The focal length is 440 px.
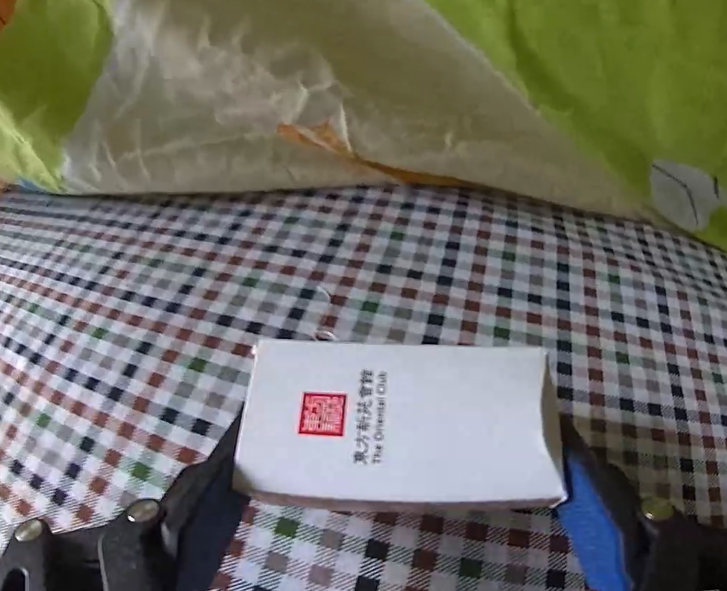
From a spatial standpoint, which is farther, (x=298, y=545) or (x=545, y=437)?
(x=298, y=545)

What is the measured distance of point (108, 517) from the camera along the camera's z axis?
0.378 ft

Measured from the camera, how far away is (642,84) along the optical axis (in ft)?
0.480

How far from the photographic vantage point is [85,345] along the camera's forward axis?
16.7 cm

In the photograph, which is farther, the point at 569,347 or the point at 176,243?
the point at 176,243

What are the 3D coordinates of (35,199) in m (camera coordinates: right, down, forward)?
(-0.254, -0.075, 0.261)

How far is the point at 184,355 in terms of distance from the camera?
0.542ft

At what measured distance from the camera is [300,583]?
106 millimetres

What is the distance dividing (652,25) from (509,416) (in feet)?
0.539

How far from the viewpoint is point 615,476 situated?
3.10 inches

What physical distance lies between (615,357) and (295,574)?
152mm

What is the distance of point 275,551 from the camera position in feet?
0.370

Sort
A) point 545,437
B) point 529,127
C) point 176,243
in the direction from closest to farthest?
point 545,437 → point 529,127 → point 176,243

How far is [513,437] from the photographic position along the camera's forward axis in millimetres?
90

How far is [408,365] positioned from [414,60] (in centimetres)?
14.8

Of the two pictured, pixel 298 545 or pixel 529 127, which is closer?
pixel 298 545

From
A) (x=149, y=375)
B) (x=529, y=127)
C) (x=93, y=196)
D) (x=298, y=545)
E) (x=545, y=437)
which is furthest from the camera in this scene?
(x=93, y=196)

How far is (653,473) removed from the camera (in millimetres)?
126

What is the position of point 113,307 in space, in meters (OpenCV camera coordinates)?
(-0.119, 0.005, 0.183)

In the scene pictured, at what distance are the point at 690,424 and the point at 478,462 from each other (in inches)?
4.85

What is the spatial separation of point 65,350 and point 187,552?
141 mm

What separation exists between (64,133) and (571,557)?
312 millimetres

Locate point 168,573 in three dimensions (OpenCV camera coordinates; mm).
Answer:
(-38, 51, 63)
